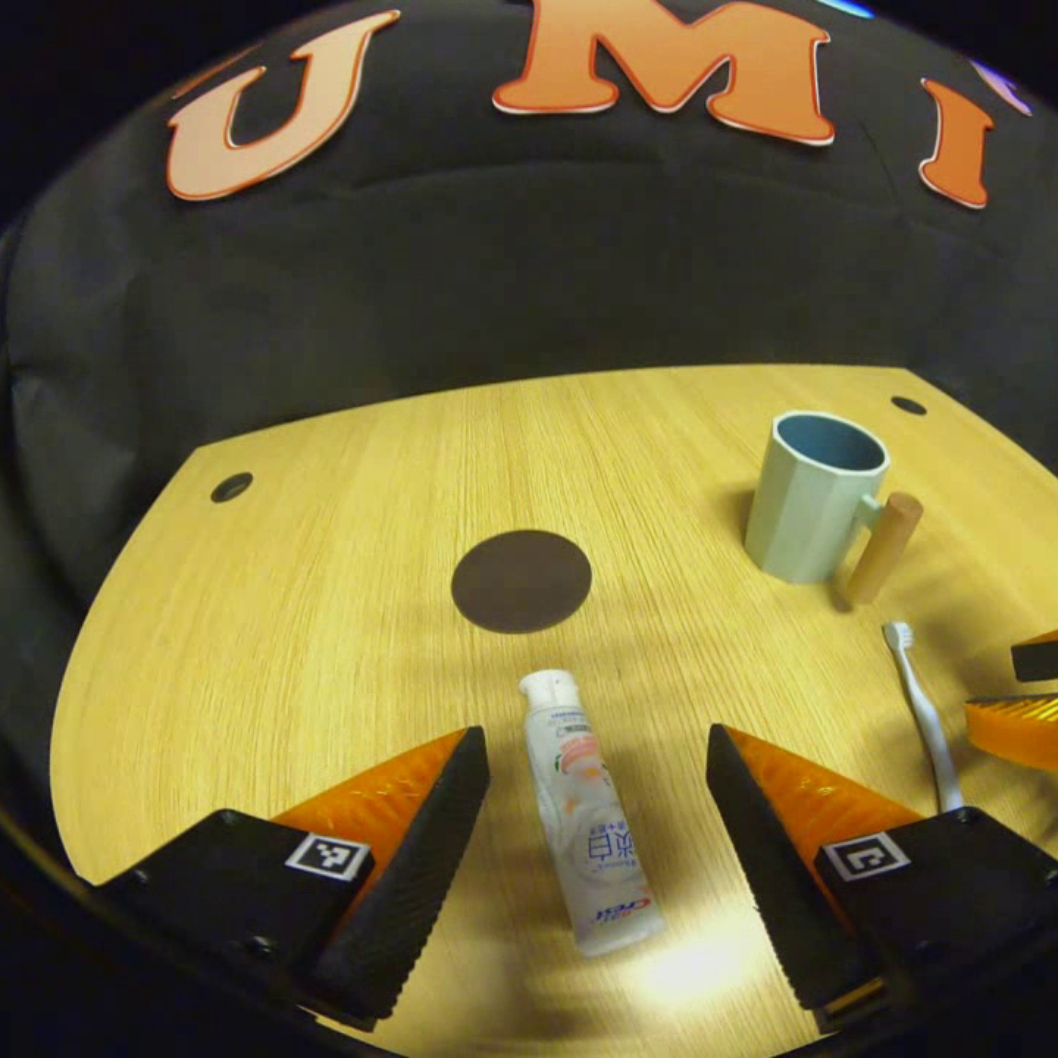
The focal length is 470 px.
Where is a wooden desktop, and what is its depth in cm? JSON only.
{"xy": [335, 588], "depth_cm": 27.9}
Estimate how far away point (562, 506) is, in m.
0.340
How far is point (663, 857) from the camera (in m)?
0.158
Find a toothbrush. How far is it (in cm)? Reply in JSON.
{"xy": [923, 706], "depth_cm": 19.8}
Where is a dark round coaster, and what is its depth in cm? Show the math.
Position in the image: (522, 581)
Opposite edges: (451, 581), (591, 581)
Size in the image = 591 − 451 = 140 px
Actual size ≈ 8.8 cm
Distance = focal length × actual size / size in the image = 470 × 8.8 / 140 = 29.5 cm
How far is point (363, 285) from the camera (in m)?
0.410
